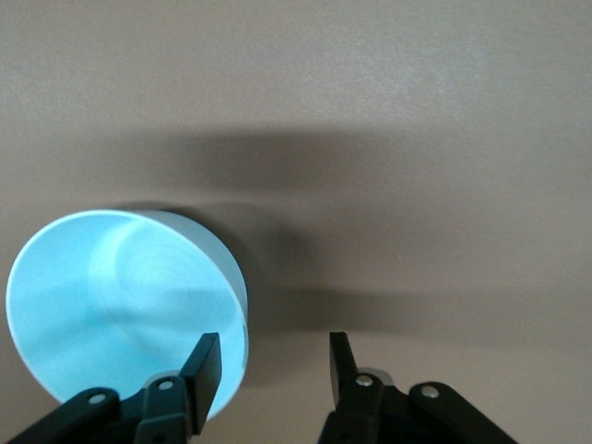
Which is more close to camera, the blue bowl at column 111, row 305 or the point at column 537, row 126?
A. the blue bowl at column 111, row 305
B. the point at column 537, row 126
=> B
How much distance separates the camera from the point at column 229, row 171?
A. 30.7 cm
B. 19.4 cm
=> B
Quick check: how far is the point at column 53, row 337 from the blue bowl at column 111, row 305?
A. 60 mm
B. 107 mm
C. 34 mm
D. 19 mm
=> C
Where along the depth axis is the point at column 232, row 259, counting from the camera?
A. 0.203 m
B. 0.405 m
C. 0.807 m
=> A
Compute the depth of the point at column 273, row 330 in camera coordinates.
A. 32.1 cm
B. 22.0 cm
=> B
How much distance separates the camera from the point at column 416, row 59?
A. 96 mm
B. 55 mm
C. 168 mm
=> C
